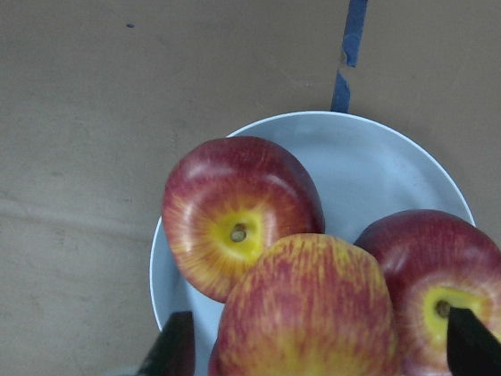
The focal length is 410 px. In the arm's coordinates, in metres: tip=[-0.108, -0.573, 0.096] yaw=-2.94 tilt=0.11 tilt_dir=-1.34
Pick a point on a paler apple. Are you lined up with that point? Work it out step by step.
Paler apple: pixel (308, 312)
Spot straight below the gripper: (318, 320)
Gap right in the image: about -0.005 m
Gap up in the image: about 0.016 m
Image right, in the arm's axes = (cos(yaw), sin(yaw)) = (cos(-2.94), sin(-2.94)) = (-0.980, -0.200)
Image up, in the arm's axes = (-sin(yaw), cos(yaw)) = (0.200, -0.980)
Move = gap right * image right + gap up * image up = -0.005 * (-0.980, -0.200) + 0.016 * (0.200, -0.980) = (0.008, -0.015) m
New position = tip + move = (-0.108, -0.573) + (0.008, -0.015) = (-0.100, -0.588) m
Distance to move = sqrt(0.008^2 + (-0.015)^2) = 0.017 m
Lined up (within 0.02 m)? 0.017 < 0.02, so yes
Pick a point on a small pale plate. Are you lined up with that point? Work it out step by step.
Small pale plate: pixel (375, 162)
Spot straight below the gripper: (318, 320)
Gap right in the image: about 0.037 m
Gap up in the image: about 0.063 m
Image right, in the arm's axes = (cos(yaw), sin(yaw)) = (cos(-2.94), sin(-2.94)) = (-0.980, -0.200)
Image up, in the arm's axes = (-sin(yaw), cos(yaw)) = (0.200, -0.980)
Move = gap right * image right + gap up * image up = 0.037 * (-0.980, -0.200) + 0.063 * (0.200, -0.980) = (-0.024, -0.069) m
New position = tip + move = (-0.108, -0.573) + (-0.024, -0.069) = (-0.132, -0.642) m
Distance to move = sqrt((-0.024)^2 + (-0.069)^2) = 0.073 m
Lined up (within 0.02 m)? 0.073 >= 0.02, so no
